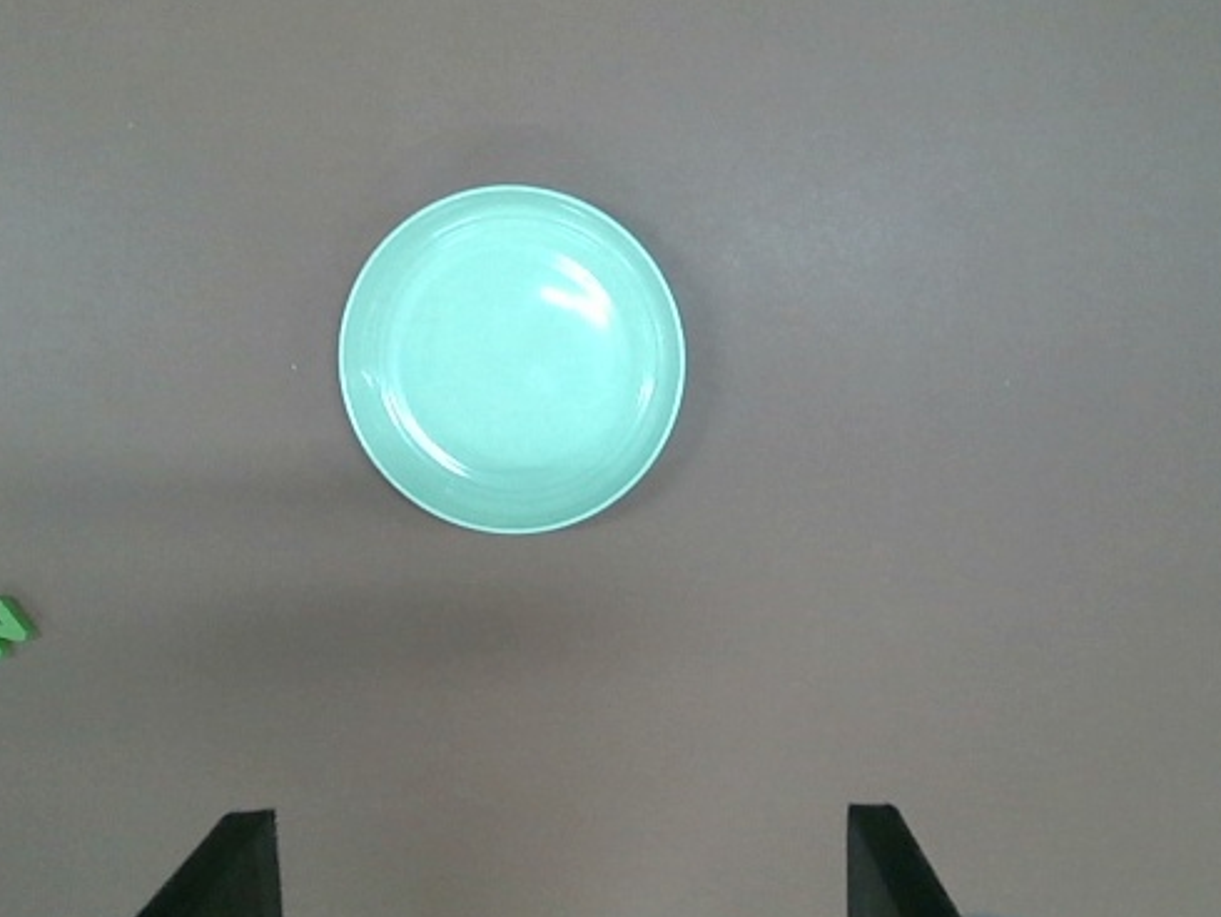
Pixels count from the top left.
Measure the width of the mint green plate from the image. 0.197 meters.
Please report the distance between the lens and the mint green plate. 0.570 meters.
